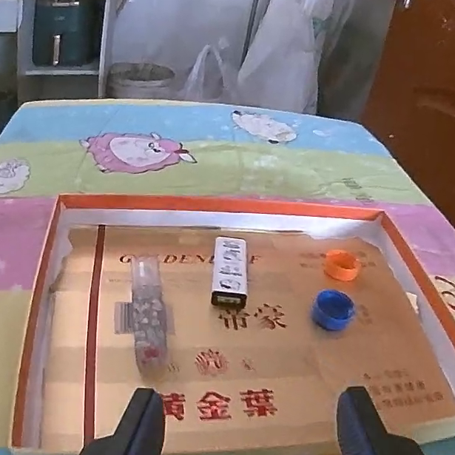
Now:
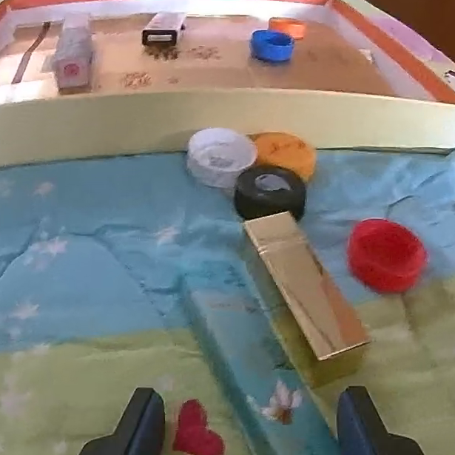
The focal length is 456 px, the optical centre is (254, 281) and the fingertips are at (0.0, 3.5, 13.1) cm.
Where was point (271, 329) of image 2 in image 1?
out of view
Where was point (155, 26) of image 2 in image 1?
[224, 280]
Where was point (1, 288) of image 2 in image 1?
out of view
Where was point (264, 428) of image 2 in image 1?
out of view
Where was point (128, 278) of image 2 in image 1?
out of view
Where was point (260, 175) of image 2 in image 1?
out of view
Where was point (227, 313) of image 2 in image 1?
out of view
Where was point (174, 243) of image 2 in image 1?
out of view
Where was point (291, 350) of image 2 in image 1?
out of view
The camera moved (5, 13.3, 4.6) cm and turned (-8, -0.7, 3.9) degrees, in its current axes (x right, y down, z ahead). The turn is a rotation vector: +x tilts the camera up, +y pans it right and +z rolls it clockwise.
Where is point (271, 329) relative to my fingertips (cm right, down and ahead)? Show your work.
Match in image 1: out of view, so can't triangulate
Depth by eye ≈ 14.1 cm
Right of the camera = (x - centre x) × depth / focal length = (271 - 254) × 14.1 / 456 = 0.5 cm
Down from the camera = (y - centre y) × depth / focal length = (329 - 281) × 14.1 / 456 = 1.5 cm
Offset = (right, down, depth) - fingertips = (0.5, 1.5, 14.1) - (0.0, 3.5, 13.1) = (0.5, -2.0, 1.0) cm
Between the fingers? no
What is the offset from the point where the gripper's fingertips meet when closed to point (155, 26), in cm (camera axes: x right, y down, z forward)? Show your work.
Match in image 1: (224, 280)
Lens distortion: too large to triangulate
Depth by eye ≈ 27.7 cm
Right of the camera ≈ -6.9 cm
Down from the camera ≈ -17.8 cm
Offset = (right, down, depth) - fingertips = (-6.9, -17.8, 27.7) - (0.0, 3.5, 13.1) = (-6.9, -21.3, 14.6) cm
Between the fingers? no
